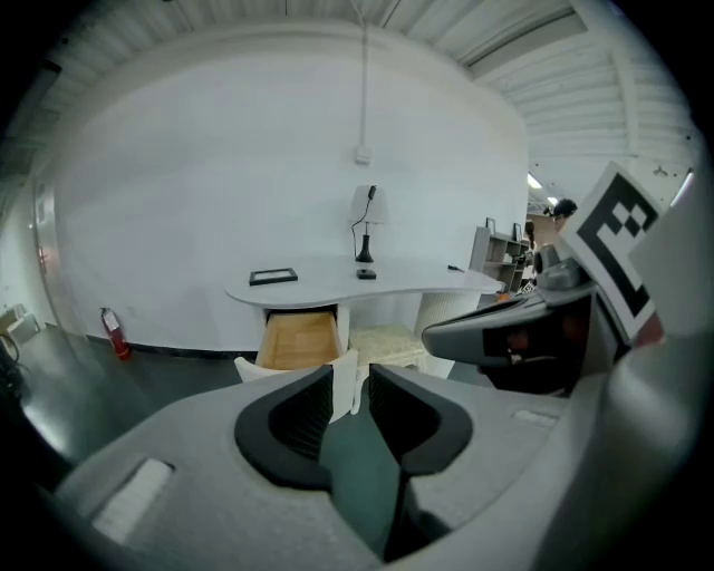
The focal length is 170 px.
What's the distance from my viewpoint to the drawer in millimetres?

597 mm.

